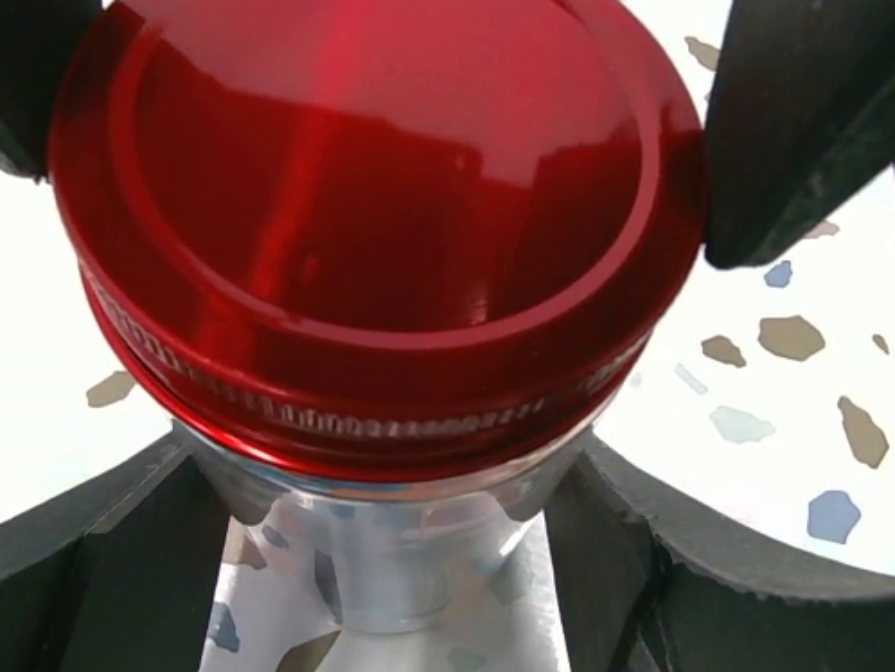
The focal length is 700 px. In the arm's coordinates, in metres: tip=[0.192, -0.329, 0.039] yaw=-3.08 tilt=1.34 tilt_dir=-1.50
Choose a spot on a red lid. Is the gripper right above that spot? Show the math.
Red lid: at (376, 164)
Where the gripper would land: (388, 424)
Error right in the picture ≈ 0.003 m
Error up in the picture ≈ -0.008 m (measured in the arm's xy plane; from this camera angle, the point appears above the landing spot)
Picture right, in the arm's axes = (cos(yaw), sin(yaw)) = (cos(-3.08), sin(-3.08)) = (-0.998, -0.062)
Picture up, in the arm's axes = (-sin(yaw), cos(yaw)) = (0.062, -0.998)
Move = error right × picture right + error up × picture up = 0.003 × (-0.998, -0.062) + (-0.008) × (0.062, -0.998) = (-0.003, 0.008) m
Goal = tip + move = (0.192, -0.329) + (-0.003, 0.008) = (0.189, -0.321) m
Length of the move = √((-0.003)² + 0.008²) = 0.009 m
Lined up (within 0.02 m)? 0.009 < 0.02, so yes
